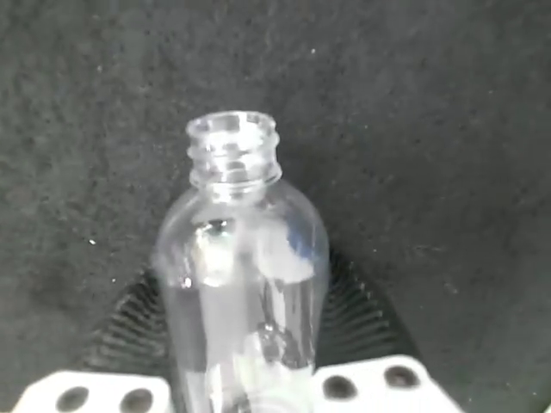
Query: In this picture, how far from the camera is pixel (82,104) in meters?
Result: 0.104
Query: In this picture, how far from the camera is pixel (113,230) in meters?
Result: 0.120
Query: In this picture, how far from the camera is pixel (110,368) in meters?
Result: 0.083
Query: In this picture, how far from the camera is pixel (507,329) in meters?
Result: 0.135
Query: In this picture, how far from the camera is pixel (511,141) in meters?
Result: 0.109
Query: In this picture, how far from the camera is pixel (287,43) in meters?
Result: 0.099
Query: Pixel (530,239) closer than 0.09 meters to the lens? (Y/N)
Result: N.
